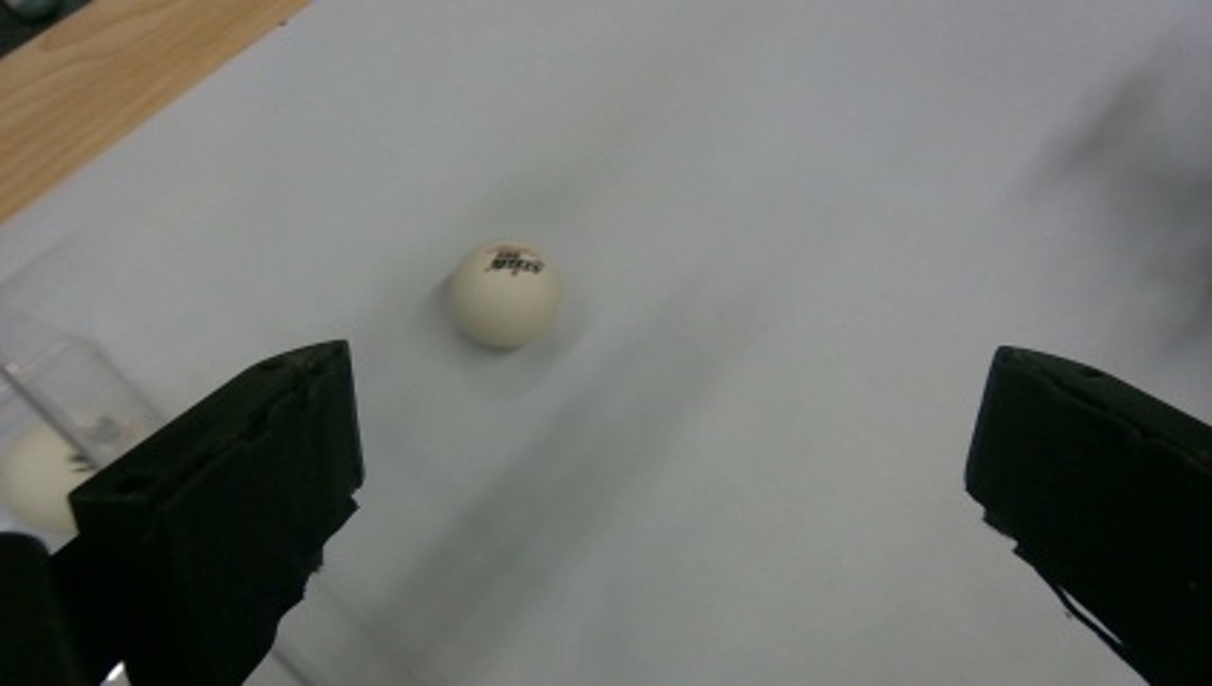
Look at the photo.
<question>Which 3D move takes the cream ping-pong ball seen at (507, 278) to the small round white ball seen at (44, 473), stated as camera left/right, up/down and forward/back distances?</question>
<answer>Left by 164 millimetres / down by 68 millimetres / forward by 5 millimetres.</answer>
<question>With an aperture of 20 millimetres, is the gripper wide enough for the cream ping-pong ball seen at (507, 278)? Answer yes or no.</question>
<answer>No.</answer>
